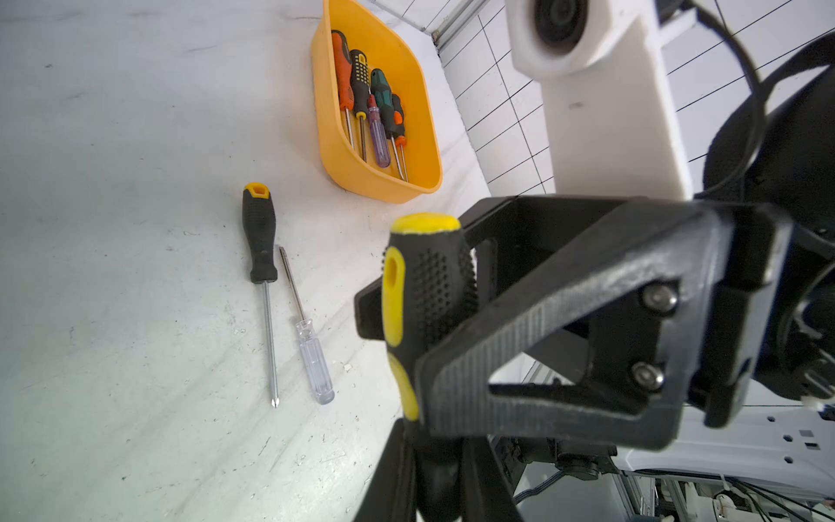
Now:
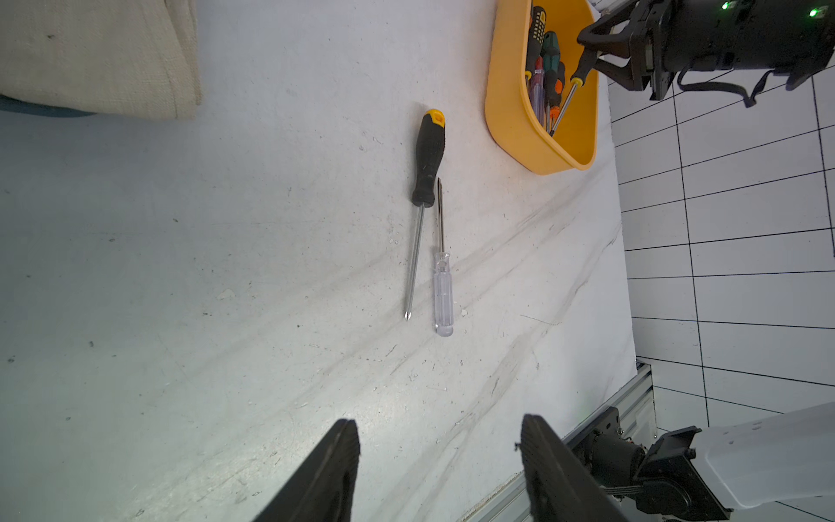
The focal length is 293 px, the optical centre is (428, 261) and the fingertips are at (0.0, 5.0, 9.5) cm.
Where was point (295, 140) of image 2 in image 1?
[67, 271]
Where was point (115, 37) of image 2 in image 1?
out of view
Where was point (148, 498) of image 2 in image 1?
out of view
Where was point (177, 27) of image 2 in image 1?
out of view
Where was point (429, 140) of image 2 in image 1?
[251, 216]
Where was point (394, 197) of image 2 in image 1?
[228, 284]
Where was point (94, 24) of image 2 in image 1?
out of view
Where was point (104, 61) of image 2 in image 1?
out of view
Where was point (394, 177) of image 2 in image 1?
[224, 263]
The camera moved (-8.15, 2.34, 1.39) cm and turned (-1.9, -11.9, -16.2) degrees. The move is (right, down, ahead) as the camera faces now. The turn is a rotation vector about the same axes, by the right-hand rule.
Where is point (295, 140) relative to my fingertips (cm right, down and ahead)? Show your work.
Same point in image 1: (67, 271)
Lens distortion: small
With the camera's turn undone = (67, 271) rotated by (1.9, 11.9, 16.2) degrees = (199, 185)
Disparity in x = 199 - 295 = -96 px
Pixels from centre = 199 - 428 = -229 px
Depth = (focal length * move right - pixels from centre * move ahead) / disparity = (293 * (-8.15) - (-229) * 1.39) / (-96) = (-2387.95 - (-318.31)) / (-96) = -2069.64 / (-96) = 21.6 cm
Right of the camera ≈ -9.9 cm
Down from the camera ≈ -8.4 cm
From the fingertips = (right, down, depth) - fingertips = (-9.9, -8.4, 21.6) - (0.0, 5.0, 9.5) = (-9.9, -13.4, 12.1) cm
Between the fingers? no
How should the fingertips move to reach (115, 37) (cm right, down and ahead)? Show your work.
Same point in image 1: out of view, so can't triangulate
Estimated depth ≈ 13.9 cm
Right of the camera ≈ -14.9 cm
Down from the camera ≈ -10.0 cm
From the fingertips = (right, down, depth) - fingertips = (-14.9, -10.0, 13.9) - (0.0, 5.0, 9.5) = (-14.9, -15.0, 4.4) cm
Between the fingers? no
